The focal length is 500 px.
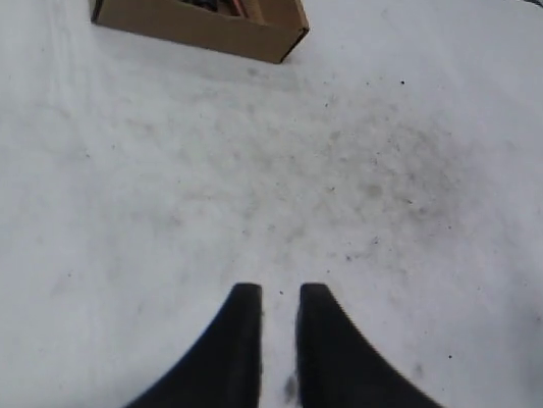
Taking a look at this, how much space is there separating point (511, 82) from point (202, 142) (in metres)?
0.457

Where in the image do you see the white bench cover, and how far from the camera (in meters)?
(375, 165), 0.401 meters

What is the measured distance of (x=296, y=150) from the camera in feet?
1.194

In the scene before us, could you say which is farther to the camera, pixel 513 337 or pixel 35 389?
pixel 513 337

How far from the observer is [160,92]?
1.069 feet

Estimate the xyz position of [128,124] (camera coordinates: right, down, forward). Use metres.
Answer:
(-0.086, -0.047, 0.301)

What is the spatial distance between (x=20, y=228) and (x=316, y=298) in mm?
186

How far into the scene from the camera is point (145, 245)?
26.9 centimetres

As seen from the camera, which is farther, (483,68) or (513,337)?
(483,68)

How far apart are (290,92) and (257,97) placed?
35mm

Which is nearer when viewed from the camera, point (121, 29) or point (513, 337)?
point (121, 29)

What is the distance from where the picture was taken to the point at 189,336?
256mm

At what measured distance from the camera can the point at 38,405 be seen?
210 millimetres

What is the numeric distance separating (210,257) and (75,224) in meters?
0.073

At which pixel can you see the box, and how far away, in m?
(203, 28), 0.347 m

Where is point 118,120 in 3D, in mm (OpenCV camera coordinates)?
(-91, -49, 299)

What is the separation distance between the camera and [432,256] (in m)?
0.381

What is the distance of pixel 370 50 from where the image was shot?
0.484 m

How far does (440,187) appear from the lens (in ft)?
1.411
